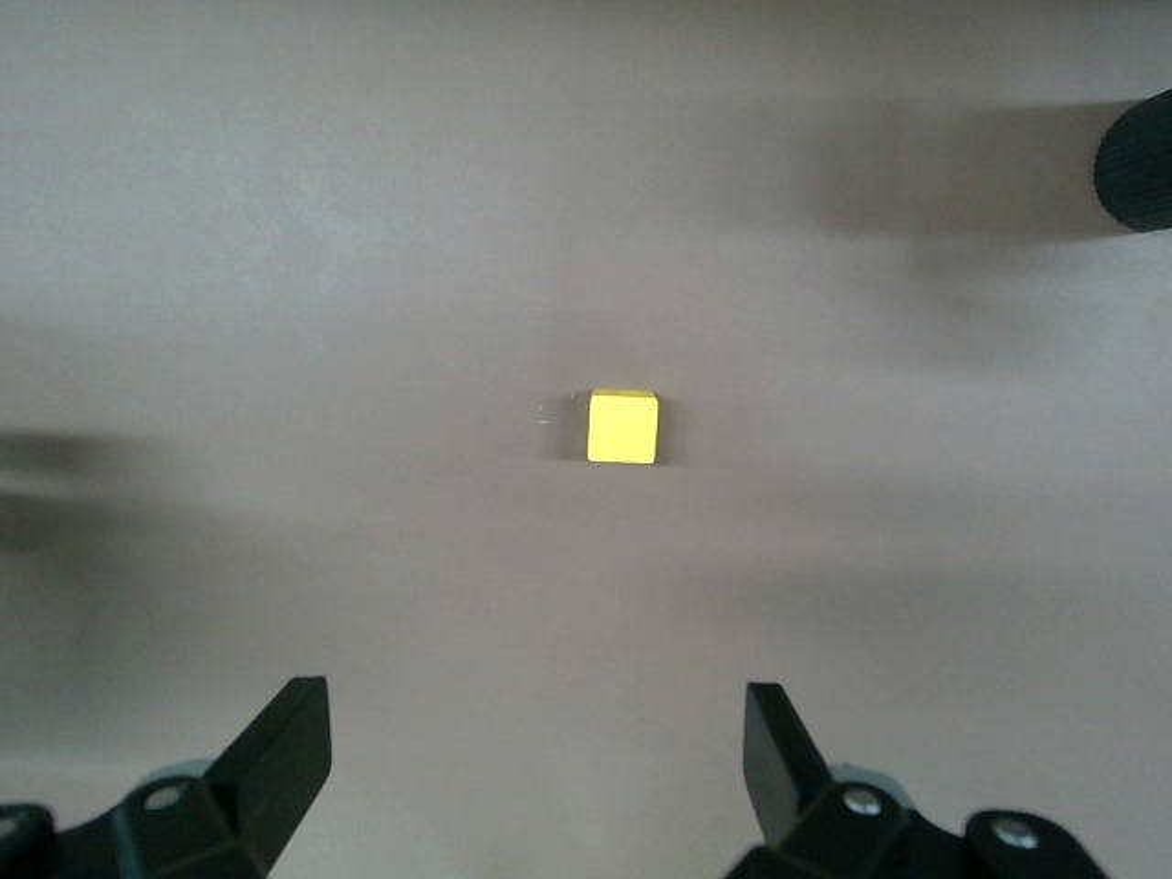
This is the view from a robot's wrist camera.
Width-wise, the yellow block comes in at 2 inches.
